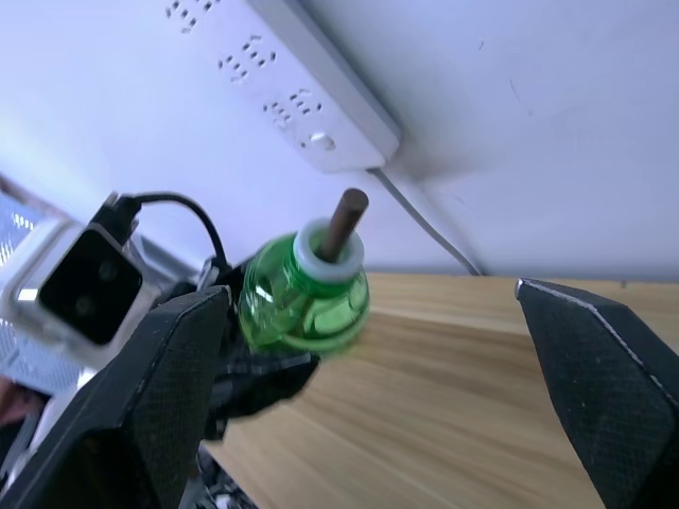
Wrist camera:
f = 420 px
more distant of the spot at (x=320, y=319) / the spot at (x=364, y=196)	The spot at (x=320, y=319).
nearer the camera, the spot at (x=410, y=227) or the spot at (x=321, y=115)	The spot at (x=321, y=115).
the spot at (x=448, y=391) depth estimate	0.395 m.
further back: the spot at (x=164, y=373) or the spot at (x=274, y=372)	The spot at (x=274, y=372).
